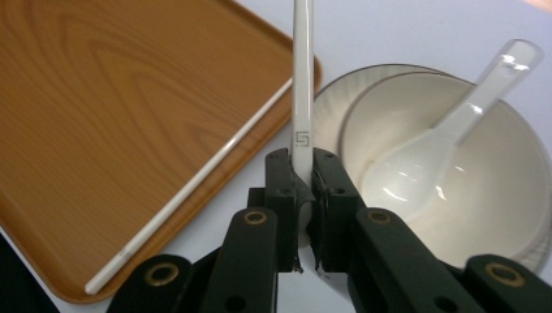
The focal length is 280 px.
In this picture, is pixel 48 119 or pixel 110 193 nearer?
pixel 110 193

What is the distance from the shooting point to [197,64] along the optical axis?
0.264m

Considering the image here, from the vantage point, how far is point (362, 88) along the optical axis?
0.238m

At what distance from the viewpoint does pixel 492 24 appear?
0.297 metres

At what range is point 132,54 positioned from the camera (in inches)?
10.52

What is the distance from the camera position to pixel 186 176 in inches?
8.77

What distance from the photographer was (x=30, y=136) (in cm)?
23.4

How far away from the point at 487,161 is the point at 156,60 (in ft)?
0.914

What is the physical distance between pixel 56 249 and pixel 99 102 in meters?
0.123

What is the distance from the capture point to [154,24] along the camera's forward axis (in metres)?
0.282

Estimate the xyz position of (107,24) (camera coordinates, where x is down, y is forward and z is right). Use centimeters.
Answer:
(-13.2, 28.1, -16.8)

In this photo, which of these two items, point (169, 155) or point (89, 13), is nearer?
point (169, 155)

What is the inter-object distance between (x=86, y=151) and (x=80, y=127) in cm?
2.5

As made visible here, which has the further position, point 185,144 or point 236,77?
point 236,77

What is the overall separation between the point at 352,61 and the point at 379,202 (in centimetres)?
14.6

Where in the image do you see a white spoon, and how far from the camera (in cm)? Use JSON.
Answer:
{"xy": [449, 124], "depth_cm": 17.7}

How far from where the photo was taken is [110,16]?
0.937 ft

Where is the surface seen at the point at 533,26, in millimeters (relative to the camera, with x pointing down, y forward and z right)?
(-136, 296, 270)
